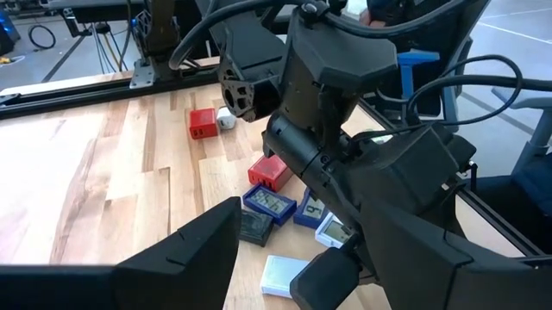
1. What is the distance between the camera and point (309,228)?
Around 13.1 inches.
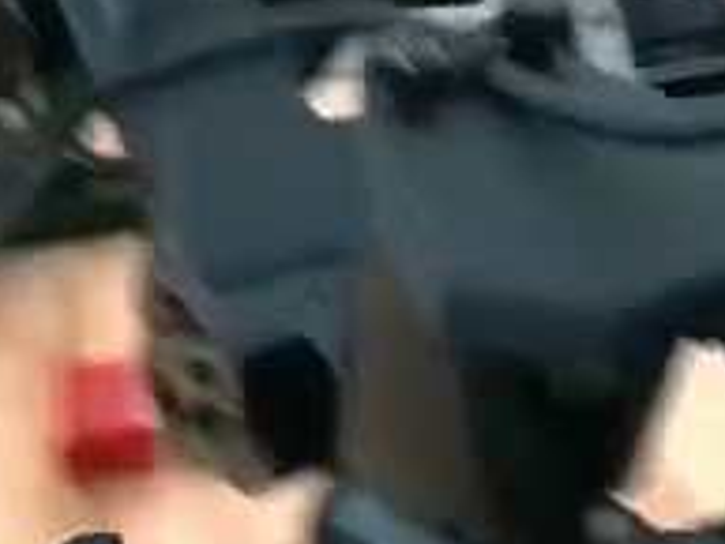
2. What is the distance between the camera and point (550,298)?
Around 7.0 inches.
